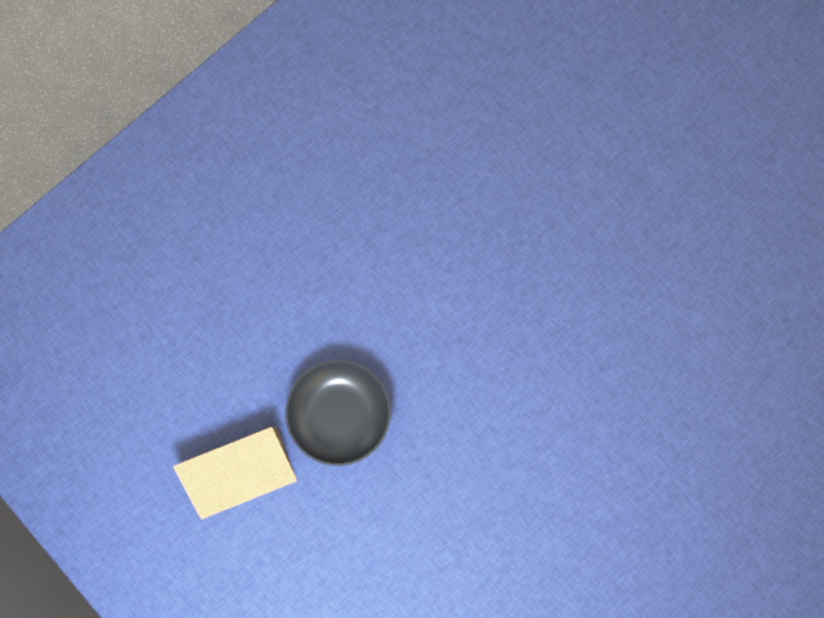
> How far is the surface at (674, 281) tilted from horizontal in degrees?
0
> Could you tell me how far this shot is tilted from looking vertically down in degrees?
6
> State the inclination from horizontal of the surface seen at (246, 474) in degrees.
29
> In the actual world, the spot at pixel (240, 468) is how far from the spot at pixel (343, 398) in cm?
14.7
